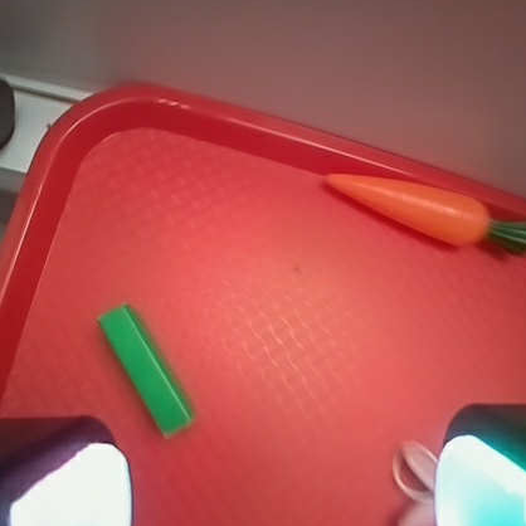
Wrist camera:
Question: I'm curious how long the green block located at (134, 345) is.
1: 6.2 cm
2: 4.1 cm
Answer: 1: 6.2 cm

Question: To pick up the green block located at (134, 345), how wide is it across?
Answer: 1.7 cm

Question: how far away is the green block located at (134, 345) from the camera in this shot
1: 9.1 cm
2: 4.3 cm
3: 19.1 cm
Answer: 3: 19.1 cm

